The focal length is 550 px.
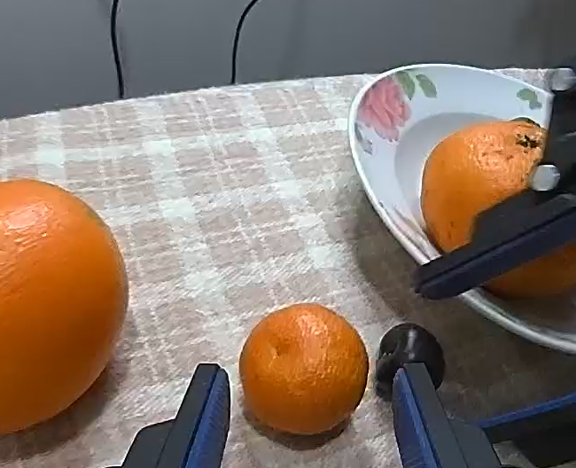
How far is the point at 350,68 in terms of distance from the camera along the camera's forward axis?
0.55 metres

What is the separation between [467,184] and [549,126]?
0.05 m

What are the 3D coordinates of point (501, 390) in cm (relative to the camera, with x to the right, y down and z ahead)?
(7.7, 5.7, 18.2)

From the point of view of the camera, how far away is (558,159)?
0.396ft

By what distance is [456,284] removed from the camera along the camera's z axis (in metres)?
0.14

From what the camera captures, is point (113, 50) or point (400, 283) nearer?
point (400, 283)

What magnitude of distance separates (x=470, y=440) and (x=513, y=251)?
5.5cm

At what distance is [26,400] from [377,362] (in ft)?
0.36

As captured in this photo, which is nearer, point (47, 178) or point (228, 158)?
point (47, 178)

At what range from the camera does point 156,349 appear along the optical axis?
0.17 m

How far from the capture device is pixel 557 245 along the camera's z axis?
12.2cm

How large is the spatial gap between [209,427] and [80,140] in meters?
0.17

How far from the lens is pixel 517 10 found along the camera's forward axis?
57.1 centimetres

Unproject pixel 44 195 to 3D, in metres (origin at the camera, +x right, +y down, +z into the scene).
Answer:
(-0.065, -0.010, 0.134)

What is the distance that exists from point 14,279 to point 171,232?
3.57 inches

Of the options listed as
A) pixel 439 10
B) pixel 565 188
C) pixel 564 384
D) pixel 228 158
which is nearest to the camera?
pixel 565 188

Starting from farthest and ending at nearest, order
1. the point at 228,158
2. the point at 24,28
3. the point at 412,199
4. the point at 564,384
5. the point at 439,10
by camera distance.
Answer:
the point at 439,10 → the point at 24,28 → the point at 228,158 → the point at 412,199 → the point at 564,384

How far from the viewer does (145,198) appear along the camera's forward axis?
21.3cm

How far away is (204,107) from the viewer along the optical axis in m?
0.26

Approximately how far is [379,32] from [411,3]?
0.04 meters

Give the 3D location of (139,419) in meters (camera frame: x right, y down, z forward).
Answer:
(-0.045, 0.055, 0.153)

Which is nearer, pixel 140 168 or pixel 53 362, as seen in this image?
pixel 53 362

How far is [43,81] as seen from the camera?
0.41 m
